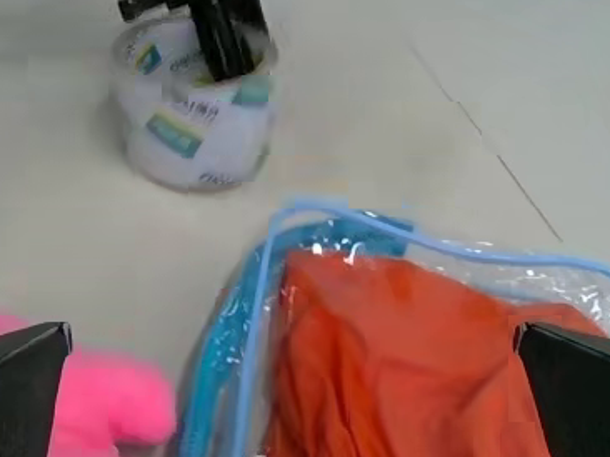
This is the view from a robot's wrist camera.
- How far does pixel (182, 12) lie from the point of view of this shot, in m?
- 0.34 m
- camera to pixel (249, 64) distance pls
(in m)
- 0.32 m
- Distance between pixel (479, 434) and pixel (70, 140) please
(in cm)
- 27 cm
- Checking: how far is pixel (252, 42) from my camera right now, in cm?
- 32 cm
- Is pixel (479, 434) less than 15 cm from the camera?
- no
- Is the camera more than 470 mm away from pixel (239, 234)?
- no
